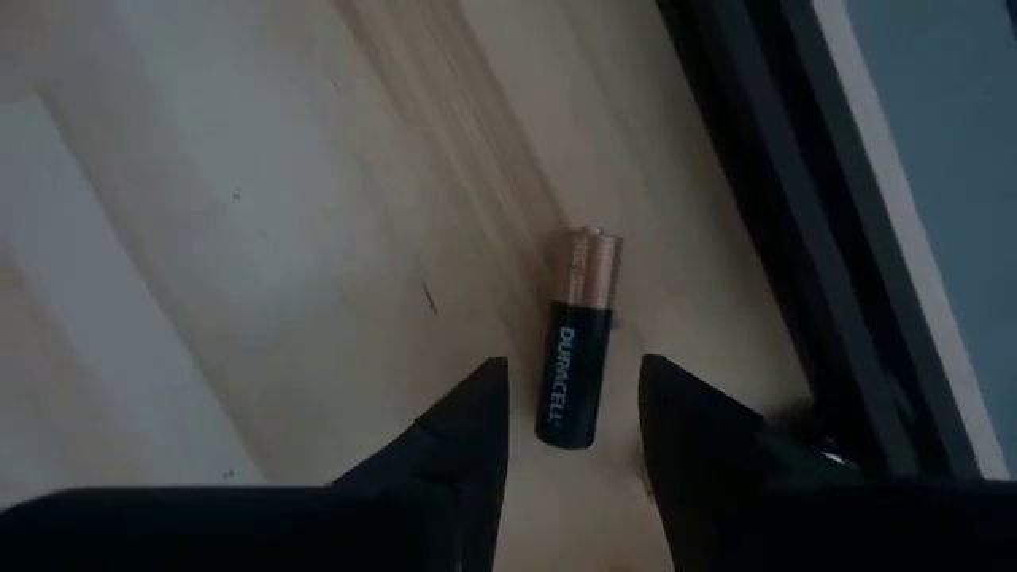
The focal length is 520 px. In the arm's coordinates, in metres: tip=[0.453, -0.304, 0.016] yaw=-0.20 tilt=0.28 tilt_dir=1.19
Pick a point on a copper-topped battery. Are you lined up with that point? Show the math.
Copper-topped battery: pixel (583, 288)
Where the gripper would land: (557, 368)
Gap right in the picture ≈ 0.006 m
Gap up in the picture ≈ 0.017 m
Picture right, in the arm's axes = (cos(yaw), sin(yaw)) = (cos(-0.20), sin(-0.20)) = (0.980, -0.199)
Picture up, in the arm's axes = (-sin(yaw), cos(yaw)) = (0.199, 0.980)
Move = gap right × picture right + gap up × picture up = 0.006 × (0.980, -0.199) + 0.017 × (0.199, 0.980) = (0.009, 0.015) m
Target = tip + move = (0.453, -0.304) + (0.009, 0.015) = (0.462, -0.289) m
Length of the move = √(0.009² + 0.015²) = 0.017 m
Lined up (within 0.02 m)? 0.017 < 0.02, so yes
